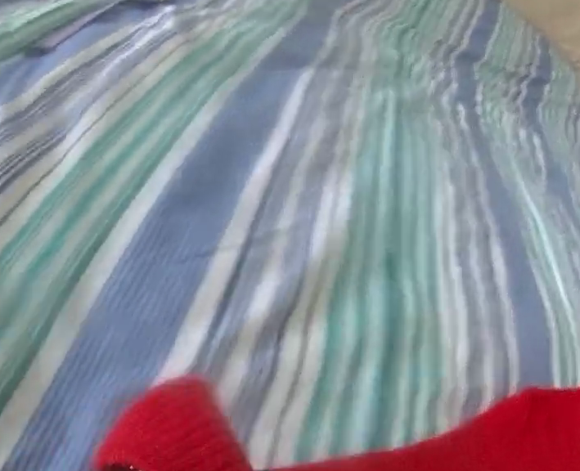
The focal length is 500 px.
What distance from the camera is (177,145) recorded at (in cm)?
38.0

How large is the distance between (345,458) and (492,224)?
0.361 meters

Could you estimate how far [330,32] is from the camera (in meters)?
0.749

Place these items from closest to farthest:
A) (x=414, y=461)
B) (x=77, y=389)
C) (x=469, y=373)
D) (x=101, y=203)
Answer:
1. (x=77, y=389)
2. (x=414, y=461)
3. (x=101, y=203)
4. (x=469, y=373)

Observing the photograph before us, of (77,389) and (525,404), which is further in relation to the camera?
(525,404)

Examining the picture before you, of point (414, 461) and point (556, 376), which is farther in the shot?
point (556, 376)

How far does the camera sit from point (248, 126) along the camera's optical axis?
1.446 ft

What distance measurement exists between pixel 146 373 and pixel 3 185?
6.12 inches

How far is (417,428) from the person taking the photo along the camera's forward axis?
29.3 centimetres

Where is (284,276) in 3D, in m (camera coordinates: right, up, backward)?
(-0.004, -0.026, -0.323)

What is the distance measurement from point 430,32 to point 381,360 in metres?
0.955

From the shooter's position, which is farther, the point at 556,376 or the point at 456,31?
the point at 456,31

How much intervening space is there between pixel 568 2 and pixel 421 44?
72.1cm

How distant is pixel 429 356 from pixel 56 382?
0.245m

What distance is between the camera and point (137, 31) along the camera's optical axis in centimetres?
48.9

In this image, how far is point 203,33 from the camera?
1.781ft

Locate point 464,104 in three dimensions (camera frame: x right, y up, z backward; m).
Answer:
(0.303, 0.240, -0.832)

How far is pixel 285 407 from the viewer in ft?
0.853

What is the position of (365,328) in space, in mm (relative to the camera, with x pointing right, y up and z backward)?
(50, -59, -325)

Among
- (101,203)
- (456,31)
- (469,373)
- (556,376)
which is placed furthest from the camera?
(456,31)

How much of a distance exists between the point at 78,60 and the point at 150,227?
213 mm

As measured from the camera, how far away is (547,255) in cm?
55.4

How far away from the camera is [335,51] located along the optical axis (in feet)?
2.262
